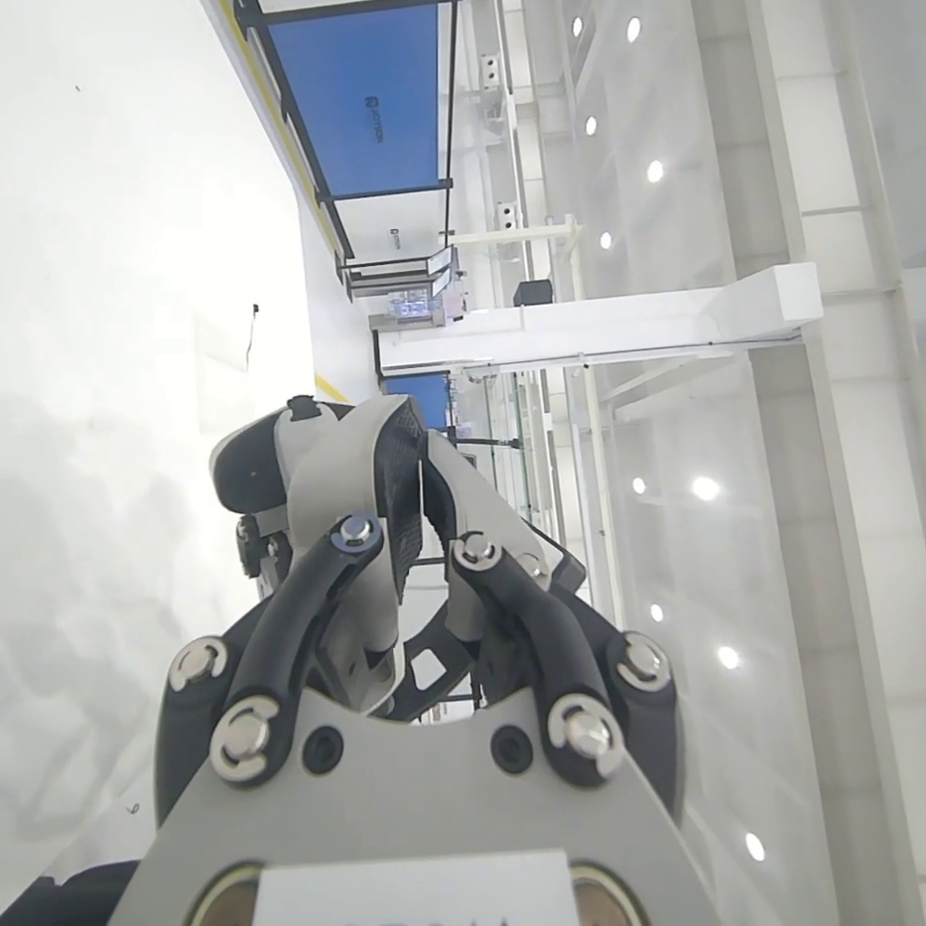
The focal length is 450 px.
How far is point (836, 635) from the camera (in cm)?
263.0
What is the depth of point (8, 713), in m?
0.17
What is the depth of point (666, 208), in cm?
354.3
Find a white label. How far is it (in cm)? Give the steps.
Position in the image: (492, 887)
Edge pixels: (259, 888), (571, 888)
Span in pixels = 571 - 259 = 312 px
True span ~ 3.3 cm
Depth = focal length * true span / span in pixels = 450 * 3.3 / 312 = 4.8 cm
